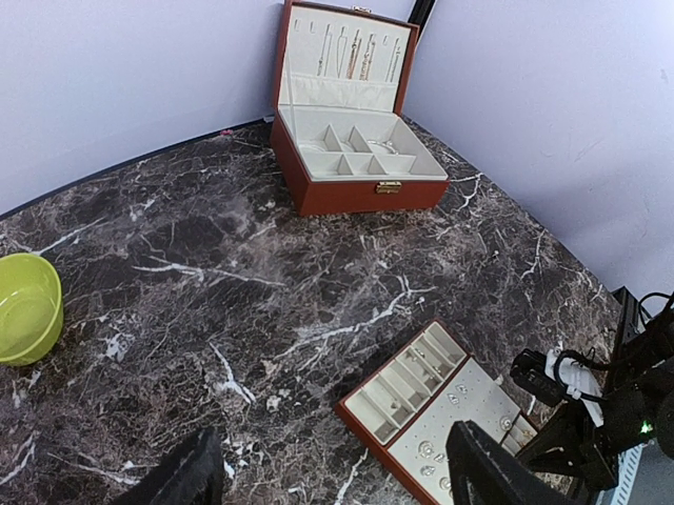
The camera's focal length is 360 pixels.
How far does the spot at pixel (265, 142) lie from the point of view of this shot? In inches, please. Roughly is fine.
22 inches
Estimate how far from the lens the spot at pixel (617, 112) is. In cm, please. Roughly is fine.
49 centimetres
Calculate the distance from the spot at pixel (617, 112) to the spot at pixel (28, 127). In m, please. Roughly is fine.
0.93 metres
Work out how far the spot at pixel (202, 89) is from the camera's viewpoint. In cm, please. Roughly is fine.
48 centimetres
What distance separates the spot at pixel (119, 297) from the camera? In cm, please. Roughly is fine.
33 centimetres
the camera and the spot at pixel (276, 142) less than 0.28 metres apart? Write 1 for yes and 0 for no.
0
